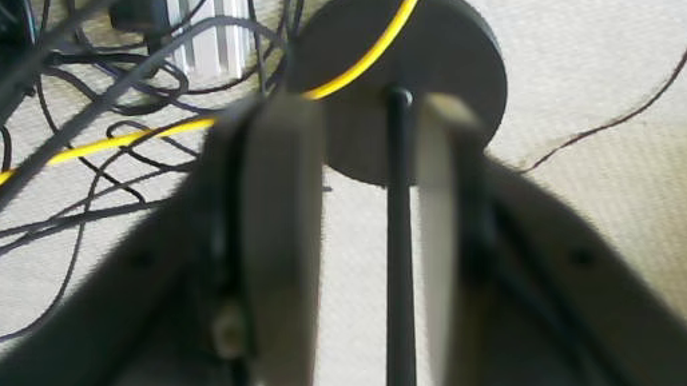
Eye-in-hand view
Q1. How far is the spot at pixel (382,247) from where the picture was taken?
A1. 85 cm

Q2. I'm checking: the spot at pixel (155,108) further than 100 cm from the camera?
A2. No

Q3. Next, the distance between the spot at pixel (341,355) and the spot at pixel (158,112).
A3. 43 cm

Q4. Seen from the camera, which is farther off, the spot at pixel (598,72) or the spot at pixel (341,355)?
A4. The spot at pixel (341,355)

Q5. Between the spot at pixel (63,277) and the spot at pixel (158,112), what's closest to the camera?
A5. The spot at pixel (158,112)

